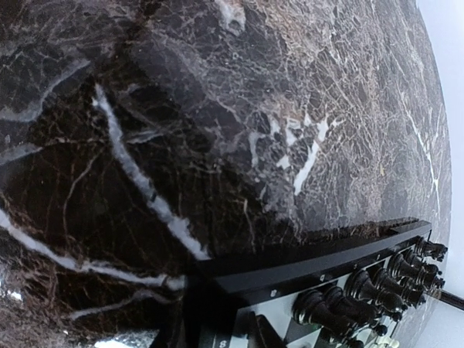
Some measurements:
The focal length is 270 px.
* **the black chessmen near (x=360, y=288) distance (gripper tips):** 3 inches
